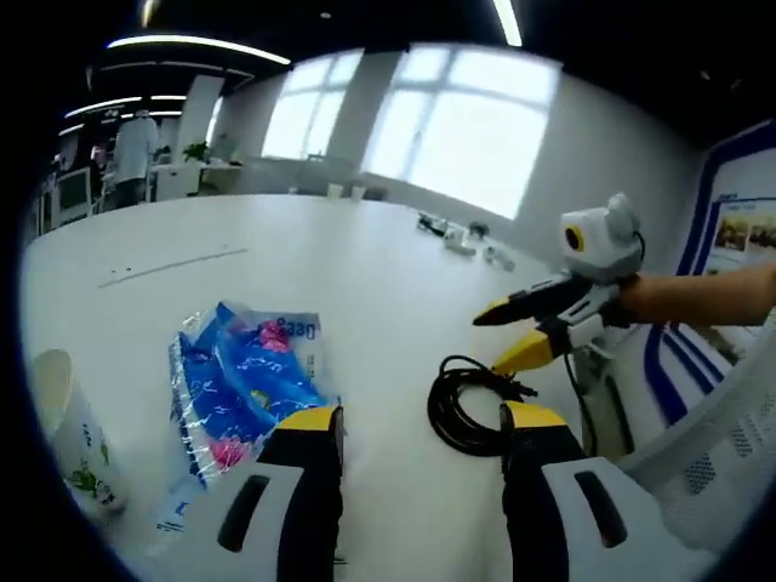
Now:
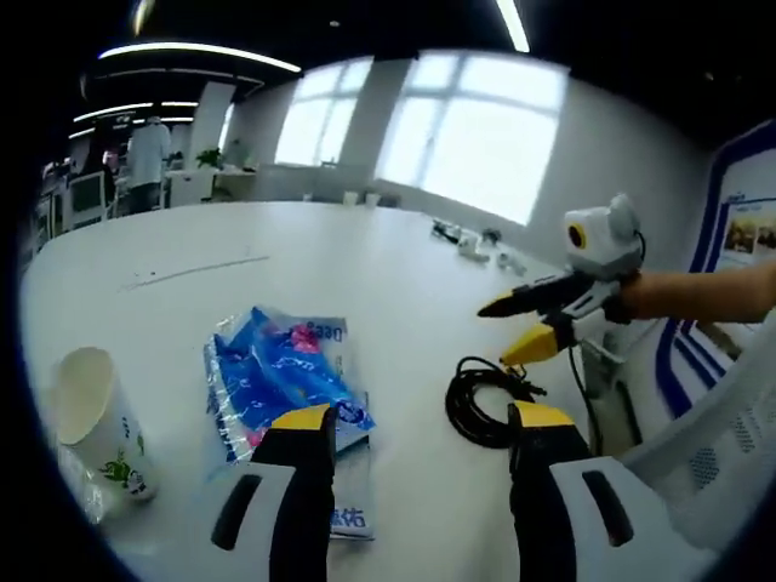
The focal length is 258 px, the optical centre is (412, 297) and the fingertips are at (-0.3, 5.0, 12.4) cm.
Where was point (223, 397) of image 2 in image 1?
[186, 401]
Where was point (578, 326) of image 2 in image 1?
[574, 333]
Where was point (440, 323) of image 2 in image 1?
[424, 319]
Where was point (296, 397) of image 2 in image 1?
[259, 403]
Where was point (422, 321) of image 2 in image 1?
[404, 318]
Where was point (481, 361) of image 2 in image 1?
[467, 360]
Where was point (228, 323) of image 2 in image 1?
[194, 320]
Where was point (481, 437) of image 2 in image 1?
[467, 444]
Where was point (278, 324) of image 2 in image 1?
[245, 321]
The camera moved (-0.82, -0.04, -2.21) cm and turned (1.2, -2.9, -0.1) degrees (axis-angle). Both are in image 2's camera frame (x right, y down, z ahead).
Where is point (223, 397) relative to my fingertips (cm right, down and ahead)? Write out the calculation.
Match in image 1: (186, 401)
Lens distortion: too large to triangulate
Depth ≈ 14.2 cm
Right of the camera ≈ -14.0 cm
Down from the camera ≈ 7.4 cm
Offset = (right, down, depth) - fingertips = (-14.0, 7.4, 14.2) - (-0.3, 5.0, 12.4) = (-13.7, 2.4, 1.8) cm
Would closing now pinch that exact spot? no
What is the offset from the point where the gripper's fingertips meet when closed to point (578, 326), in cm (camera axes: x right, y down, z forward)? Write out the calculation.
Match in image 1: (574, 333)
Lens distortion: too large to triangulate
Depth ≈ 16.3 cm
Right of the camera ≈ 12.4 cm
Down from the camera ≈ 2.2 cm
Offset = (right, down, depth) - fingertips = (12.4, 2.2, 16.3) - (-0.3, 5.0, 12.4) = (12.7, -2.8, 3.9) cm
Would closing now pinch that exact spot? no
